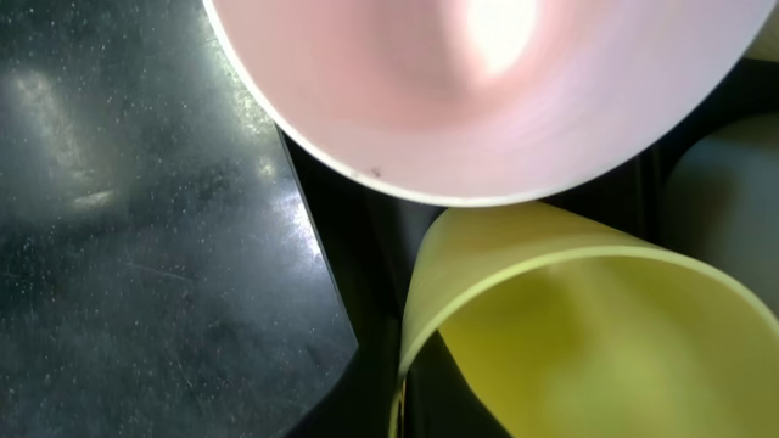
- How far is the pink cup @ column 488, row 73 from me, looking through this camera? Tell me briefly.
- I'd say 0.129 m.
- Does the pink cup @ column 488, row 73 lie left or right of the jaws? Tell me briefly.
- I'm going with right.
